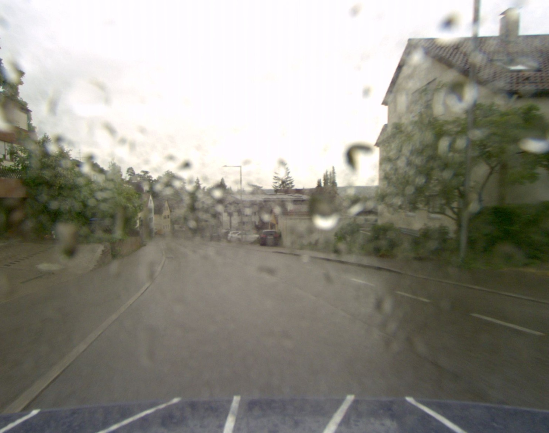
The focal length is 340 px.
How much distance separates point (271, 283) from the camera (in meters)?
9.78

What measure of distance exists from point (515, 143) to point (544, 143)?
26.1 inches

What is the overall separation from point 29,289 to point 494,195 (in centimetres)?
1570

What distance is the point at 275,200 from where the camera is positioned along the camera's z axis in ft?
165

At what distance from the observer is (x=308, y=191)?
6394cm

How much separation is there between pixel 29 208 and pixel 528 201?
2252 centimetres

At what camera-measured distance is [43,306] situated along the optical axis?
270 inches

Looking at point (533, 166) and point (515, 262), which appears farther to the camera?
point (533, 166)

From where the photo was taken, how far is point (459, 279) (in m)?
9.98

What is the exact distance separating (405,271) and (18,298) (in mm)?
10503

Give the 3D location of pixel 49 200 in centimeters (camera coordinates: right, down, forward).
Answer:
(-1281, -90, 1772)

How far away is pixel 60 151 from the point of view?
17079 millimetres

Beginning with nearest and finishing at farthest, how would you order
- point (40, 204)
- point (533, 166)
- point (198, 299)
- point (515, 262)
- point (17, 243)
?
point (198, 299)
point (515, 262)
point (533, 166)
point (17, 243)
point (40, 204)

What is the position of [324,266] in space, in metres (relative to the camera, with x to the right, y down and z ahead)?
(1.82, 1.96, 13.14)

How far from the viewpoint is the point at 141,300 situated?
25.9ft

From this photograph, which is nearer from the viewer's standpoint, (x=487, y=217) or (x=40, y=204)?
(x=487, y=217)

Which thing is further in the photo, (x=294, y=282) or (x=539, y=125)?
(x=539, y=125)

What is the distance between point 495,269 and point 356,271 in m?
3.70

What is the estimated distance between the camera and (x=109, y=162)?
28.4m

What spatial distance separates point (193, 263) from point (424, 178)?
38.2ft

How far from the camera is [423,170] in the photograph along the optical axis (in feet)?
32.0

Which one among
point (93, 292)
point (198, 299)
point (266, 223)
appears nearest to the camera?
point (198, 299)

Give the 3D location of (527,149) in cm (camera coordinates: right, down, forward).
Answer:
(855, -226, 1271)
